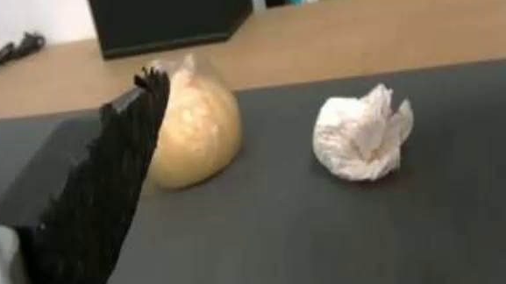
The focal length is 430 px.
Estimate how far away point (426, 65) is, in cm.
39.8
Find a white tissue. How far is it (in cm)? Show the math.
Location: (358, 134)
Edges: (318, 116), (401, 145)
Apparent span = √((401 - 318)² + (145 - 116)²) = 88 px
Actual span ≈ 5.6 cm
Depth = focal length × actual span / apparent span = 430 × 5.6 / 88 = 27.4 cm
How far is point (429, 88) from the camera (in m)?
0.358
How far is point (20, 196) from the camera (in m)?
0.077
